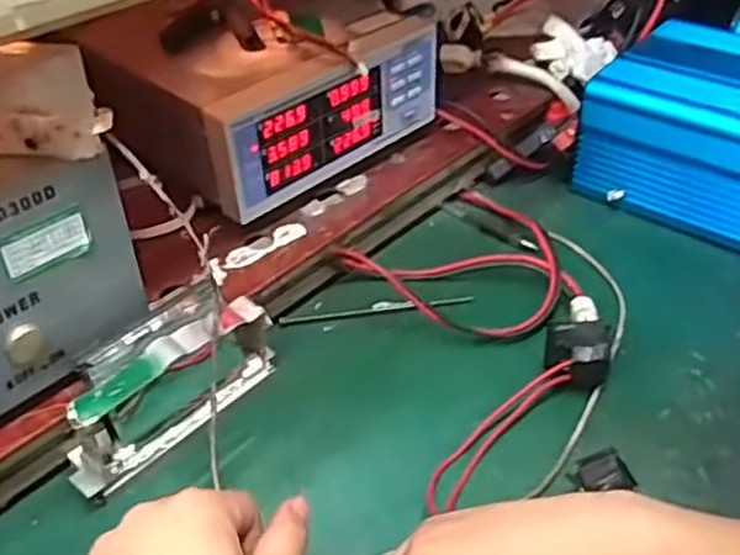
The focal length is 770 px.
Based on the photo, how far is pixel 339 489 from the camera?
0.477 m

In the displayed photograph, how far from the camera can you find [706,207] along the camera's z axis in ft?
2.057

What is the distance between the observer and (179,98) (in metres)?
0.531

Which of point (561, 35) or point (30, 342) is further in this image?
point (561, 35)

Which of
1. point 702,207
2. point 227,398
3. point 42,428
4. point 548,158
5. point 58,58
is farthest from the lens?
point 548,158

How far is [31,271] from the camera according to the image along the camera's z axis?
40.8cm

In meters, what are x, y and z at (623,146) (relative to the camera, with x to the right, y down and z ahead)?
(0.215, -0.111, 0.650)

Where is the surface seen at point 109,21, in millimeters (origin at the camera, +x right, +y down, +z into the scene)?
(-213, -209, 627)

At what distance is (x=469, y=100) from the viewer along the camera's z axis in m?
0.717

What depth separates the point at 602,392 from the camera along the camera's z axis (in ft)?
1.698

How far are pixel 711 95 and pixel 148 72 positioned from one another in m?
0.445

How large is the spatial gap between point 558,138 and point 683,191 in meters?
0.116

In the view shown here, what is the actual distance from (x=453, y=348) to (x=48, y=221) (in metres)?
0.287

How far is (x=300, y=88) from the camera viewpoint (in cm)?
53.9

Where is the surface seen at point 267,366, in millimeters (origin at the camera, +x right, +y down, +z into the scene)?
(-71, 62, 531)

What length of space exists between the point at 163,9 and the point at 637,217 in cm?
44.5

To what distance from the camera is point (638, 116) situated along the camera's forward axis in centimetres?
63.1

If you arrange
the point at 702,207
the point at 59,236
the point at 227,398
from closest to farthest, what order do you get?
the point at 59,236 → the point at 227,398 → the point at 702,207

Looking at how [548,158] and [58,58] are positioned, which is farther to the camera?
[548,158]

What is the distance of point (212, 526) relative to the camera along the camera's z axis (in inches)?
13.30

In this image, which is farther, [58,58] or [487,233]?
[487,233]

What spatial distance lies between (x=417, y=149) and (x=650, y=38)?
0.783 feet

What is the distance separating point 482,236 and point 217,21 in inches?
10.97
